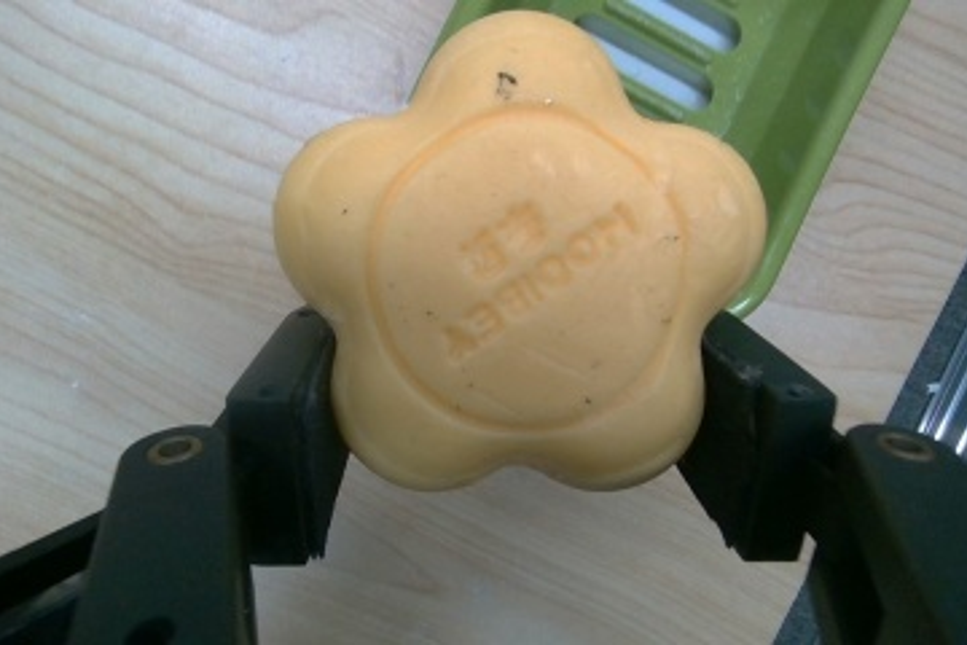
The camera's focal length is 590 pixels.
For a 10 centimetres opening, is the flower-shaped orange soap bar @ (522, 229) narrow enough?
Yes
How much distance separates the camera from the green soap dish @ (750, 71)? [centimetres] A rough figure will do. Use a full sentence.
The green soap dish @ (750, 71) sits 16 centimetres from the camera.
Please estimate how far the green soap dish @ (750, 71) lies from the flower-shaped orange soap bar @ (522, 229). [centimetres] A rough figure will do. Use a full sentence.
The distance of the green soap dish @ (750, 71) from the flower-shaped orange soap bar @ (522, 229) is about 13 centimetres.
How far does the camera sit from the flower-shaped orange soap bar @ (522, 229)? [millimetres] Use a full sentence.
The range from the camera to the flower-shaped orange soap bar @ (522, 229) is 68 millimetres.
